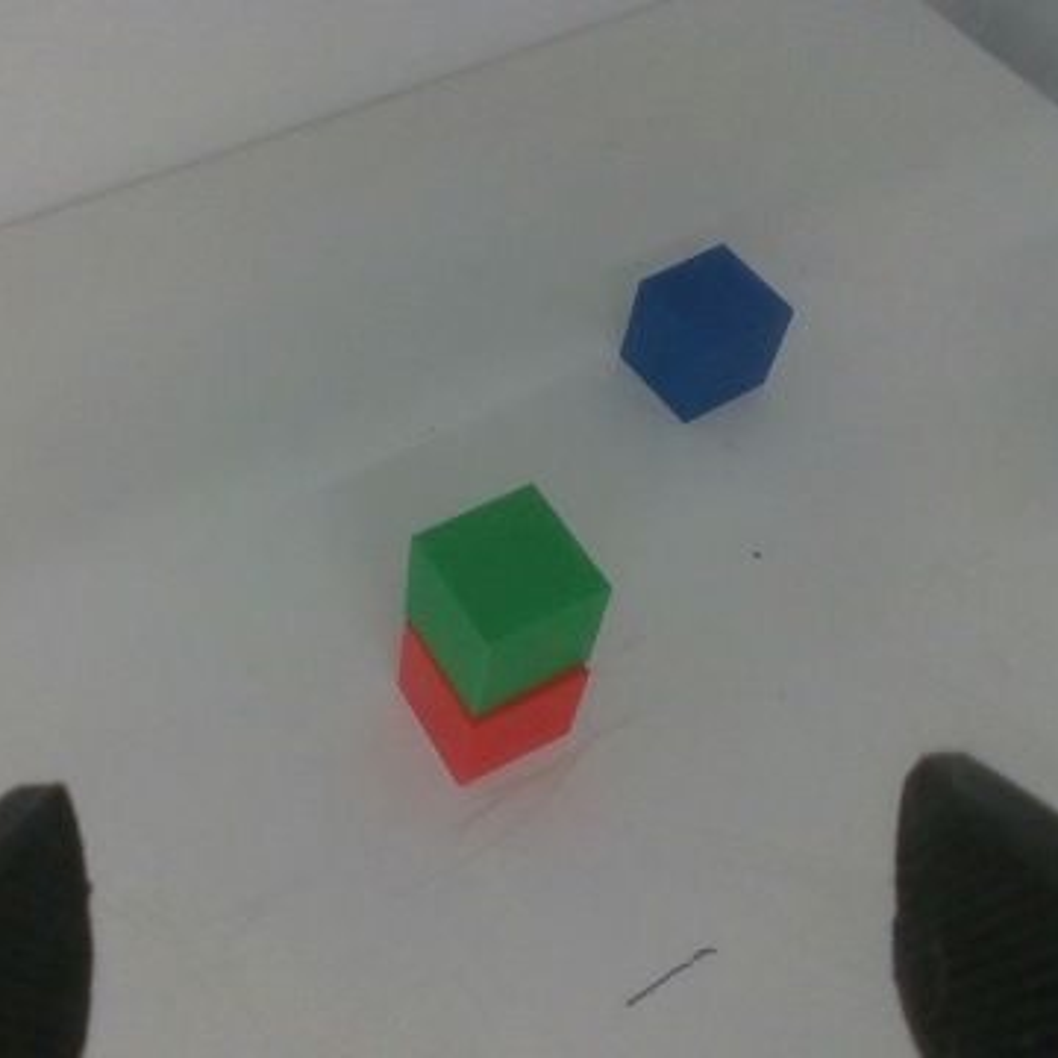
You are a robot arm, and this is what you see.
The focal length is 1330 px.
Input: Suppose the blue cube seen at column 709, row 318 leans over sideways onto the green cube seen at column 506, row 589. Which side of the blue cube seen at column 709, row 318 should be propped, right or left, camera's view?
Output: left
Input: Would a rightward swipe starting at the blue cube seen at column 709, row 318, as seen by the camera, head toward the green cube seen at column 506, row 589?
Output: no
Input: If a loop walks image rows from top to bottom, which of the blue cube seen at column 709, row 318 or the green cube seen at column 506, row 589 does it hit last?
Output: the green cube
